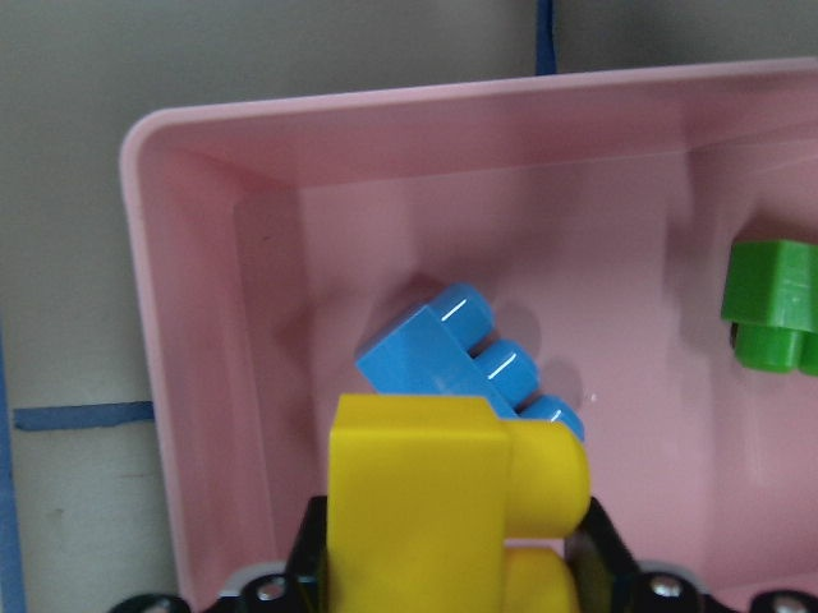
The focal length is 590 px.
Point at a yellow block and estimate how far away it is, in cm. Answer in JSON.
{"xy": [432, 475], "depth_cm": 12.1}
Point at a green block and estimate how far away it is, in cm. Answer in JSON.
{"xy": [771, 293], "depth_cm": 26.1}
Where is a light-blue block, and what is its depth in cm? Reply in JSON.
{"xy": [422, 356], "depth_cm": 24.2}
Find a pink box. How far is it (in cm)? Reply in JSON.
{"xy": [589, 198], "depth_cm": 28.0}
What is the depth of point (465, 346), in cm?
24.8
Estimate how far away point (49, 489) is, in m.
0.264
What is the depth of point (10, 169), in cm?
25.3
